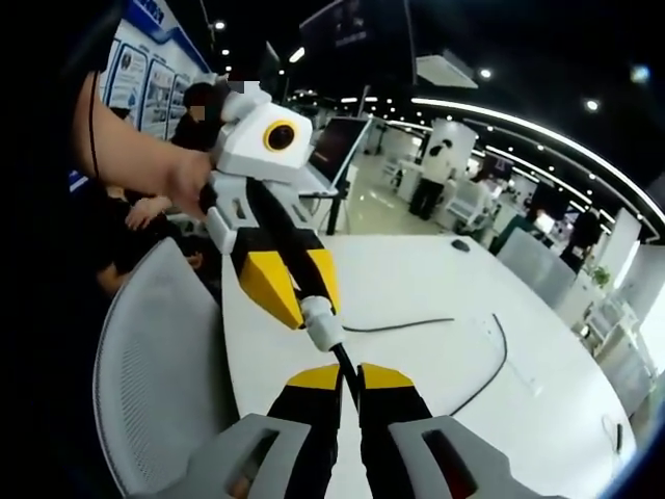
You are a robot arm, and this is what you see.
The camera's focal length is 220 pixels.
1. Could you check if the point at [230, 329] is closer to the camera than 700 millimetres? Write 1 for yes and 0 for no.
1
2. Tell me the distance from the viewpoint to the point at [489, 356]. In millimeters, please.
413 millimetres.
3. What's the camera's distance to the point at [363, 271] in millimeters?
594 millimetres.
